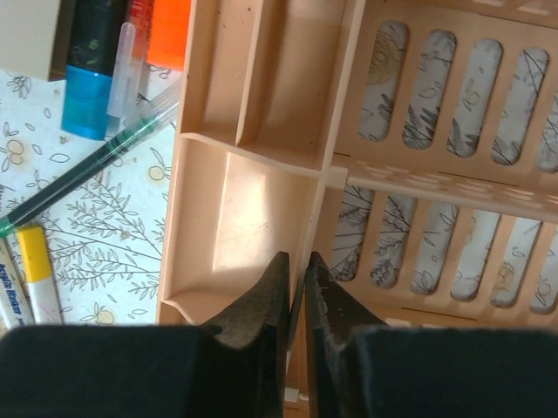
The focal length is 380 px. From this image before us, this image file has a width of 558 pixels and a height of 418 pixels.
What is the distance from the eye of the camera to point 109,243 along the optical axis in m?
0.22

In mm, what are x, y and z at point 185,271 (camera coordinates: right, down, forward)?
(-46, 31, 187)

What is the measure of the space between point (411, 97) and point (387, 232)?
0.239ft

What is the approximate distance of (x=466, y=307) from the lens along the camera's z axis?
0.706 feet

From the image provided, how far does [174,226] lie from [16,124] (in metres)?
0.11

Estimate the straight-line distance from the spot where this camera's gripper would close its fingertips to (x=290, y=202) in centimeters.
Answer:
4.0

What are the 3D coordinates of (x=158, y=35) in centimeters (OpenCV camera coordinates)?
(-5.7, -8.2, 18.2)

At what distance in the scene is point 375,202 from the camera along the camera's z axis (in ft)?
0.67

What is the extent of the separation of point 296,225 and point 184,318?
0.07 metres

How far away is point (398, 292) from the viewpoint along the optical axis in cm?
21.5

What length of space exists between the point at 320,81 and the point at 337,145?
4.9 cm

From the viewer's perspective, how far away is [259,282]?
109mm

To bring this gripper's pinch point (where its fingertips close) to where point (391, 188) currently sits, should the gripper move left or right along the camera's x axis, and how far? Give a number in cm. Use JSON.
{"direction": "right", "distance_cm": 3.5}

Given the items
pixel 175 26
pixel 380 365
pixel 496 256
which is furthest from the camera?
pixel 496 256

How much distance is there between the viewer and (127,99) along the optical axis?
0.20m

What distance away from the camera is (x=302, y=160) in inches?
5.36

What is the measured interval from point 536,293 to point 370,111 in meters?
0.14

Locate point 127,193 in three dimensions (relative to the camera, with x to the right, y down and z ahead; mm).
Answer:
(-84, -8, 215)

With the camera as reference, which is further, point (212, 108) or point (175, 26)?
point (175, 26)

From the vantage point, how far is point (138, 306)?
23.1 cm

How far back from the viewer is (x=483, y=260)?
208mm

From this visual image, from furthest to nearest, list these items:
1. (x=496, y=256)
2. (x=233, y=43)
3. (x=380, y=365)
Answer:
(x=496, y=256) > (x=233, y=43) > (x=380, y=365)

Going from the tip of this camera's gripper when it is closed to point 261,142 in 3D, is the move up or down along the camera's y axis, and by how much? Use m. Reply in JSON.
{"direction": "up", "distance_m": 0.048}

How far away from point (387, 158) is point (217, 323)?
14.6 centimetres

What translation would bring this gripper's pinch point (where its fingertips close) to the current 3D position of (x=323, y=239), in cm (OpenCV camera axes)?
(1.8, -0.3, 5.9)

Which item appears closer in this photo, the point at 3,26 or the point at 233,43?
the point at 233,43

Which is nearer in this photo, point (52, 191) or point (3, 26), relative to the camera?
point (3, 26)
